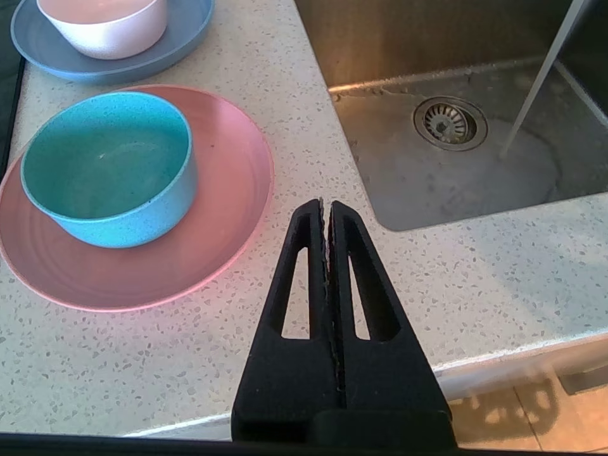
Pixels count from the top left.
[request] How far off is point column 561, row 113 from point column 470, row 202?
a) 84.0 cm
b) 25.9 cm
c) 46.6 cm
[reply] b
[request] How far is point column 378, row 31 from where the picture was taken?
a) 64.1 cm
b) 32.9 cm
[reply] a
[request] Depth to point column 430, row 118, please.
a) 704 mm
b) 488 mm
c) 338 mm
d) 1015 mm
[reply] a
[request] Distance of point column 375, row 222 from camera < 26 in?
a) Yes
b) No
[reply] a
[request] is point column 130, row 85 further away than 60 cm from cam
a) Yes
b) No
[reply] b
